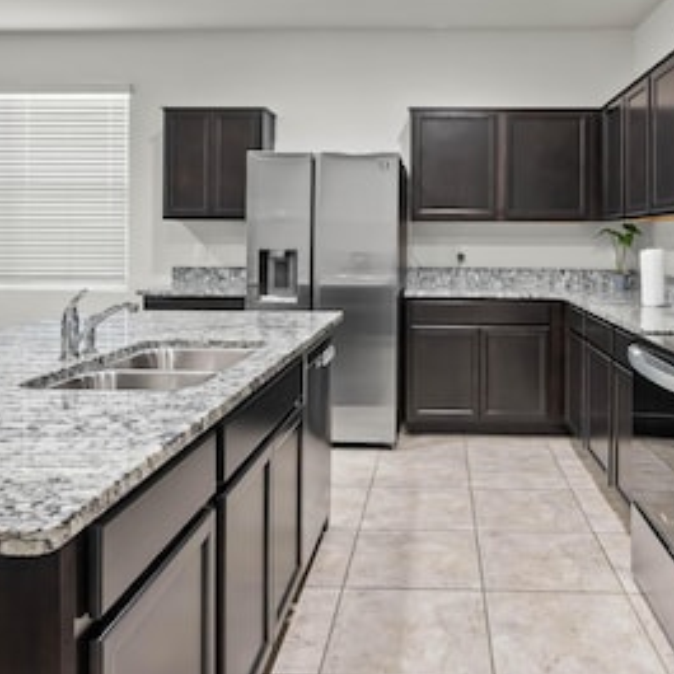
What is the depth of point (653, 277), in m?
3.865
